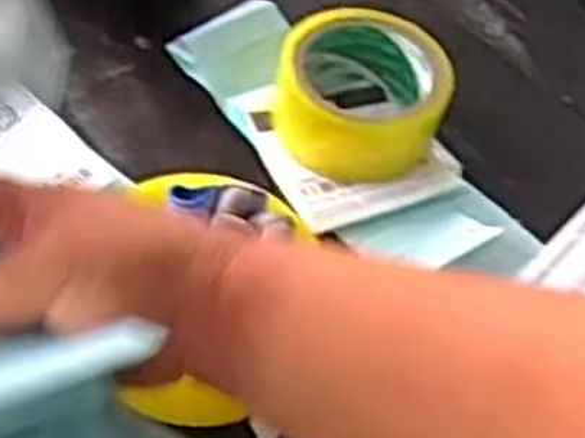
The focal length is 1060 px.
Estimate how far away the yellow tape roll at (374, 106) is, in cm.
61.7
